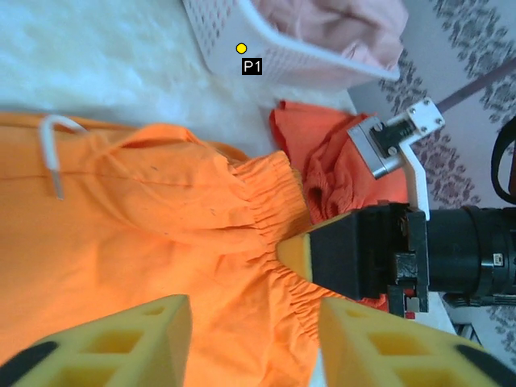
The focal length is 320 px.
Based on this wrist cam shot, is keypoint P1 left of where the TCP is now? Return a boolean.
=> True
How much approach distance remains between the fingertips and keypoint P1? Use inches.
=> Estimated 10.7 inches.
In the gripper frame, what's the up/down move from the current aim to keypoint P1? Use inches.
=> 2.6 inches up relative to the gripper axis.
